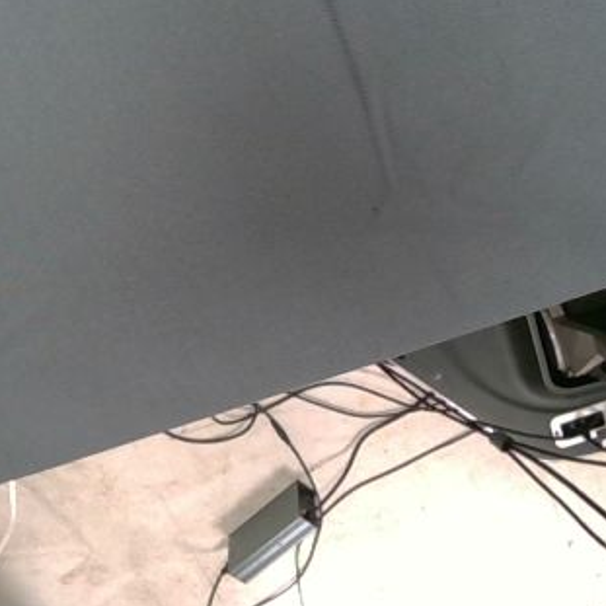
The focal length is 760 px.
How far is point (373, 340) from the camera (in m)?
0.309
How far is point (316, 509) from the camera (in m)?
1.524
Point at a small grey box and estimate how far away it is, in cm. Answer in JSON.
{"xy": [271, 532], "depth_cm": 150.8}
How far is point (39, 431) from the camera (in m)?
0.322
